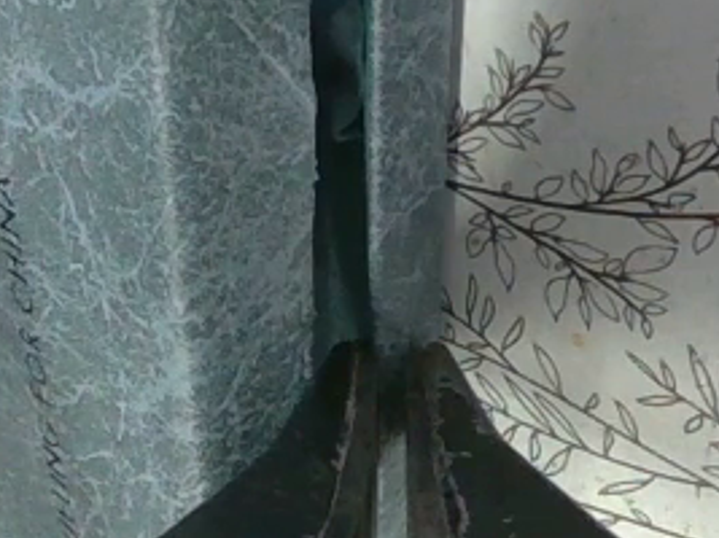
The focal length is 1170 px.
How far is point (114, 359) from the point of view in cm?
13.0

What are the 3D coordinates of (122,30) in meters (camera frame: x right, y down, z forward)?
(-0.021, -0.021, 0.104)

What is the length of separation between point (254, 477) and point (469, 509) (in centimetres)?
1.9

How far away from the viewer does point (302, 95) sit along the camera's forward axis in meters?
0.112

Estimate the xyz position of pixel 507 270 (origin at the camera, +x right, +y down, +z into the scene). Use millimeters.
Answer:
(18, 0, 144)

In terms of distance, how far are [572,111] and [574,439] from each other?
0.046m

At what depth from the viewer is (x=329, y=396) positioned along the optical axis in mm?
120

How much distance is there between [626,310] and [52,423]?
0.073 metres

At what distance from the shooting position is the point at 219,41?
0.104 metres

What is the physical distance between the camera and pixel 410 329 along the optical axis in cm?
14.5

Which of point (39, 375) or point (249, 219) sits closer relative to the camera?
point (249, 219)

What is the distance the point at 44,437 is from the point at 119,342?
0.104ft

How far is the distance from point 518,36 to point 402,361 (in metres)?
0.040

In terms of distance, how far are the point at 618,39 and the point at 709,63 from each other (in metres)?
0.010

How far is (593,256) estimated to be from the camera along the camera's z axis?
0.443 ft

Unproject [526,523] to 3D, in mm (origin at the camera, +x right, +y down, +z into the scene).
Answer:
(12, 19, 86)

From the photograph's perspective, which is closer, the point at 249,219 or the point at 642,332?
the point at 249,219

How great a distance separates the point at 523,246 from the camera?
0.461ft

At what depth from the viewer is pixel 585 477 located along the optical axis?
0.499ft

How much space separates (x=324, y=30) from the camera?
11.3 centimetres
